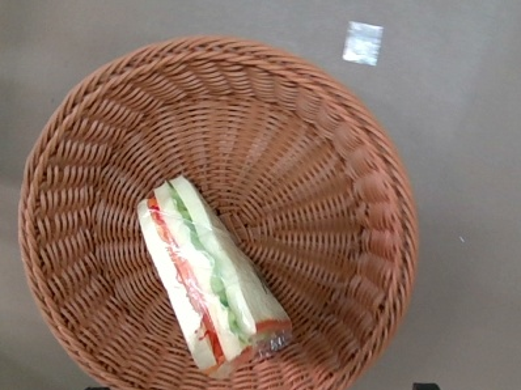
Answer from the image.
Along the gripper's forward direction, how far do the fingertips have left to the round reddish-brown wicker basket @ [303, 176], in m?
approx. 0.244 meters
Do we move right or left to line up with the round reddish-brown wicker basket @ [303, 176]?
right
